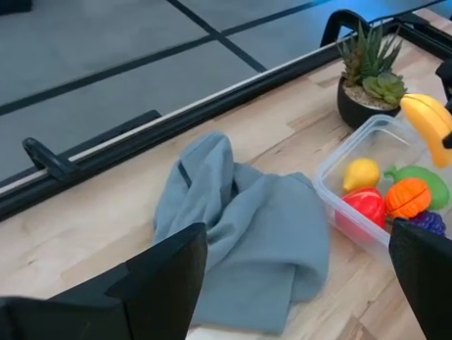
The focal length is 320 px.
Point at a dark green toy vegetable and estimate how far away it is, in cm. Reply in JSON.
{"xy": [408, 171], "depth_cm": 39.3}
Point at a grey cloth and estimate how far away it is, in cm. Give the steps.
Position in the image: (258, 209)
Edges: (159, 204), (321, 286)
Apparent span = √((321 − 159)² + (286 − 204)²) = 182 px
Real span ≈ 19.3 cm
Distance from the camera = focal length × real span / apparent span = 320 × 19.3 / 182 = 33.9 cm
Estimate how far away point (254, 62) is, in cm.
201.7
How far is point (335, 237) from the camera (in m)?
0.38
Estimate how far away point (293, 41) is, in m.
2.23
